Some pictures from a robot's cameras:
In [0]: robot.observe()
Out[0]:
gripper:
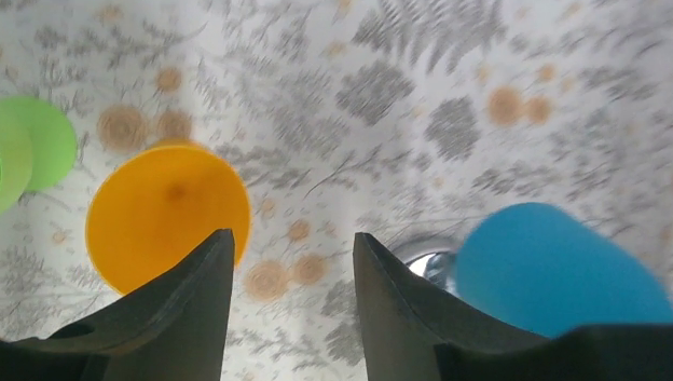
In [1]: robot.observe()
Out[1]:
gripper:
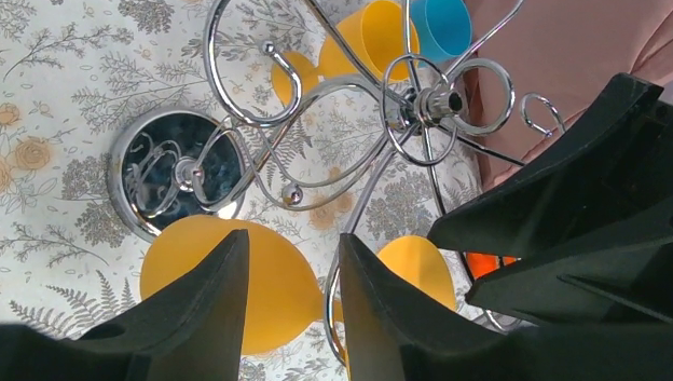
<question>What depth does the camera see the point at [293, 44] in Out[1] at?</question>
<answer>I'd say 59.3 cm.</answer>
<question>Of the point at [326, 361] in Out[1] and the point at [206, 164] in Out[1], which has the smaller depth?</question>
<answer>The point at [206, 164] in Out[1] sits closer.</answer>
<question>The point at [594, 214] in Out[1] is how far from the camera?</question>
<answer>Around 23.1 cm.</answer>
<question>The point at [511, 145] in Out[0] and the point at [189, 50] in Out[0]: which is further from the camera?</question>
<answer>I think the point at [511, 145] in Out[0].</answer>
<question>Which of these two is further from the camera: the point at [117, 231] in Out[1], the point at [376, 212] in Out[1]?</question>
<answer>That would be the point at [376, 212] in Out[1].</answer>
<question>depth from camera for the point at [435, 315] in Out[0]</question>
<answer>I'd say 8.4 cm.</answer>
